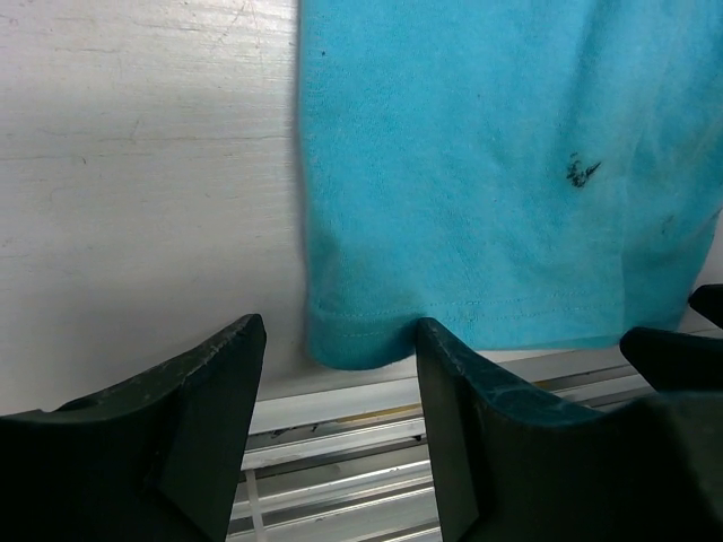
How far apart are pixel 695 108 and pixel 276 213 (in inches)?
6.21

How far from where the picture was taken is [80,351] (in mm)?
138

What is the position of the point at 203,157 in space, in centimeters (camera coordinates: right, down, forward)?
(-4.3, -3.4, 12.7)

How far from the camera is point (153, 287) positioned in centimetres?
13.7

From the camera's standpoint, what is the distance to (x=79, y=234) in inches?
4.94

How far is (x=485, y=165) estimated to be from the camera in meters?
0.149

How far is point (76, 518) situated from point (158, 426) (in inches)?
0.70

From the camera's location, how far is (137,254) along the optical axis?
132 mm

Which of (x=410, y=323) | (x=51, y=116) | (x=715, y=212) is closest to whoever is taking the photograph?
(x=51, y=116)

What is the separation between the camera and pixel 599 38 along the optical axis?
141 mm

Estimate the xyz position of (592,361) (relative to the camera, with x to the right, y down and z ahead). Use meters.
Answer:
(0.114, 0.041, 0.210)

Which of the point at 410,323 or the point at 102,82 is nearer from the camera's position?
the point at 102,82

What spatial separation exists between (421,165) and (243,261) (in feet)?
0.213

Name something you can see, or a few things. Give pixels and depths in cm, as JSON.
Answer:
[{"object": "shirt", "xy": [508, 169], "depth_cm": 15.2}]

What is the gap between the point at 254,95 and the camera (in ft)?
0.408

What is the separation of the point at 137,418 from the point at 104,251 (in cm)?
7.9

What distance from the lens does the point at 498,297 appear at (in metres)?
0.166

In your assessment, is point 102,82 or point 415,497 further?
point 415,497
